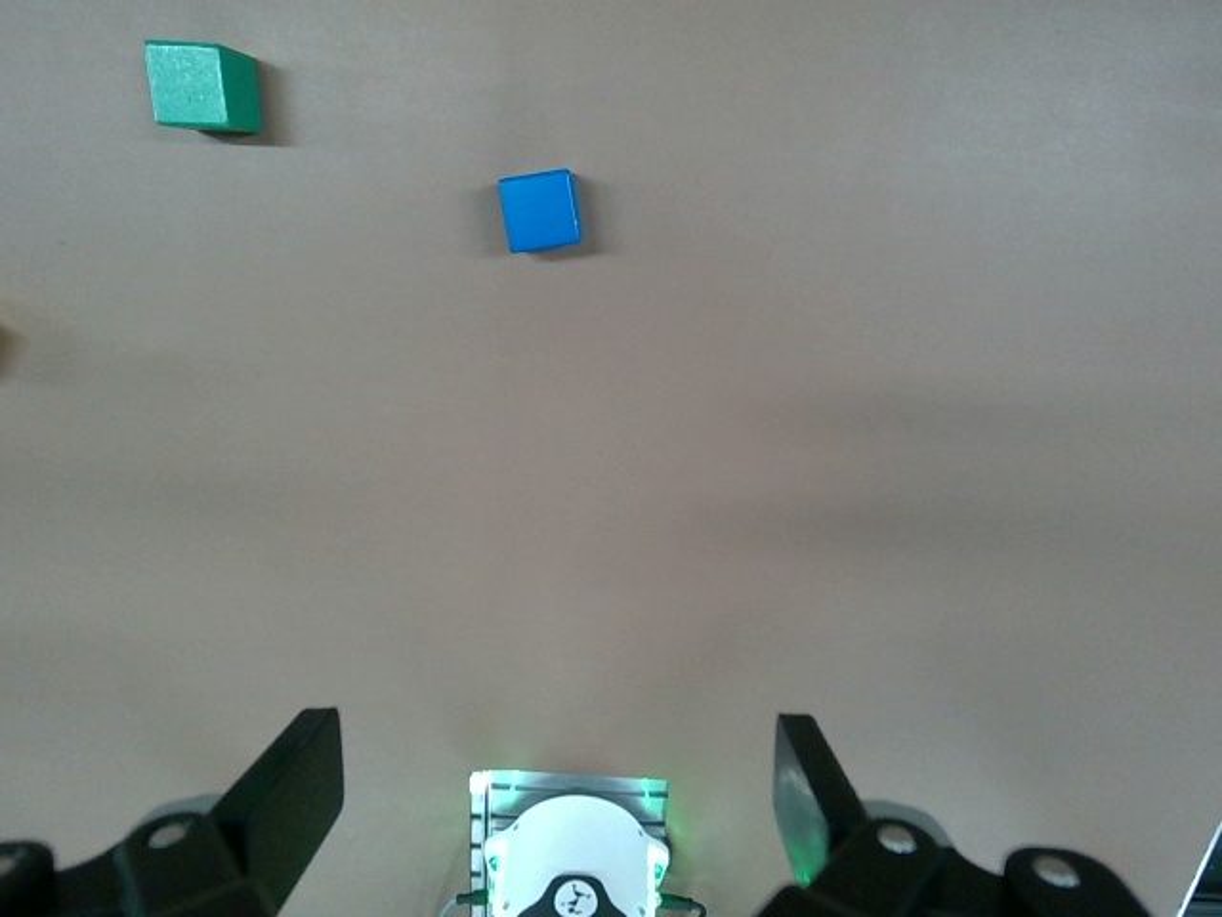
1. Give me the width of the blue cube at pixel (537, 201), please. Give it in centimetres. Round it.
That'd be about 5 cm.
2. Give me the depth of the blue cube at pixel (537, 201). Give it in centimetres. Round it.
I'd say 51 cm.
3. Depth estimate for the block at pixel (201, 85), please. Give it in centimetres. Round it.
The camera is 48 cm from the block at pixel (201, 85).
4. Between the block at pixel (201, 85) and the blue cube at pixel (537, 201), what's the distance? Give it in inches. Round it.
It comes to 9 in.
